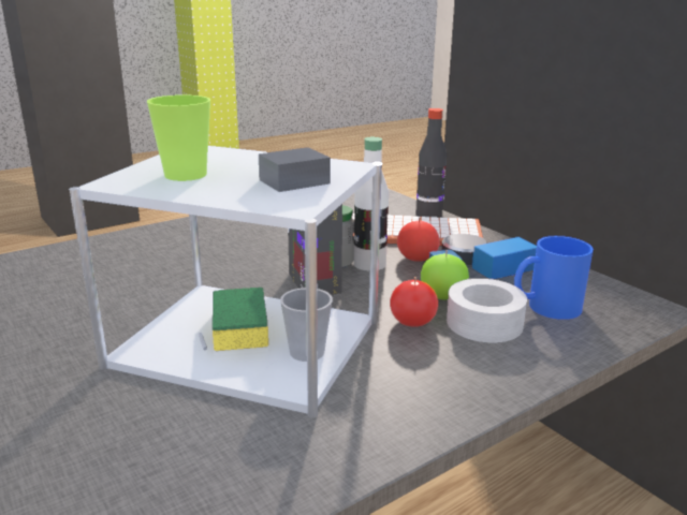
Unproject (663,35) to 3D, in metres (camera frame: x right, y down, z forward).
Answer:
(0.618, -0.427, 1.245)

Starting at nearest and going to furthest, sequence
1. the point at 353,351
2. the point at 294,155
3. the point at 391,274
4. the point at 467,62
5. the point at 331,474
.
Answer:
the point at 331,474
the point at 294,155
the point at 353,351
the point at 391,274
the point at 467,62

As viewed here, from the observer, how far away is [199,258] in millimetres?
1054

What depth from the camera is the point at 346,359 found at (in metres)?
0.884

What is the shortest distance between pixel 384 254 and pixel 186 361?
0.435m

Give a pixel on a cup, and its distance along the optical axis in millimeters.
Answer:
[298, 321], 835 millimeters

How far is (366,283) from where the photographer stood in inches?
43.89

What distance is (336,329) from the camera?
94.5 cm

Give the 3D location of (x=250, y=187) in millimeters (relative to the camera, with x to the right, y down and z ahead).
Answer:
(-112, -85, 788)

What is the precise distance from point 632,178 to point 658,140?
0.098 metres

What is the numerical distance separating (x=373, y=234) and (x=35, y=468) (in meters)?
0.504

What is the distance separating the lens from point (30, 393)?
0.820 metres

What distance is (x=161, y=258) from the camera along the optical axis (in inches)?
47.54

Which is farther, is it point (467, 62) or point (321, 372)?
point (467, 62)

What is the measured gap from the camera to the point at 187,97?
82.6 centimetres

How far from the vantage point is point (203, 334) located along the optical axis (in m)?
0.932

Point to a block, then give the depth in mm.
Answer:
(502, 258), 1124 mm

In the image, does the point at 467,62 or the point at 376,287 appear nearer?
the point at 376,287

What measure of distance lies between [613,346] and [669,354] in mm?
556

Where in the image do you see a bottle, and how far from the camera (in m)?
(432, 168), 1.369 m
